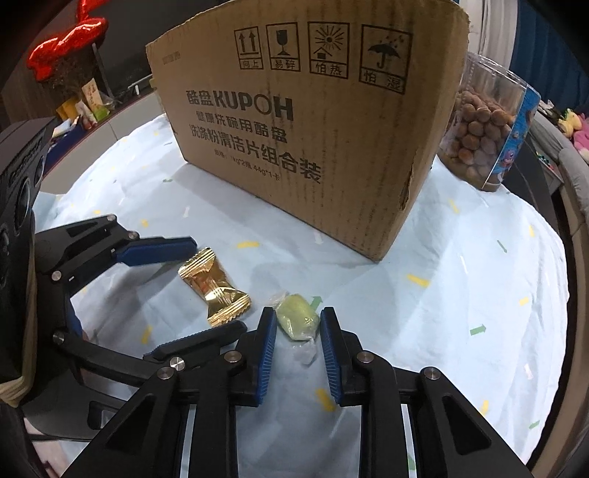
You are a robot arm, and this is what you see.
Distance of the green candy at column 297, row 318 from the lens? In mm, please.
~119 mm.
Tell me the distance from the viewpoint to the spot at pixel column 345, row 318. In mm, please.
~128 mm.
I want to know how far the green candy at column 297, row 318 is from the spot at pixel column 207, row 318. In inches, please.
~2.2 in.
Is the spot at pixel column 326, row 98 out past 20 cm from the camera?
No.
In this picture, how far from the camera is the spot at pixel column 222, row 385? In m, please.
~0.063 m.
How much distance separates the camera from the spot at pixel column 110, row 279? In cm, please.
~15.0 cm.
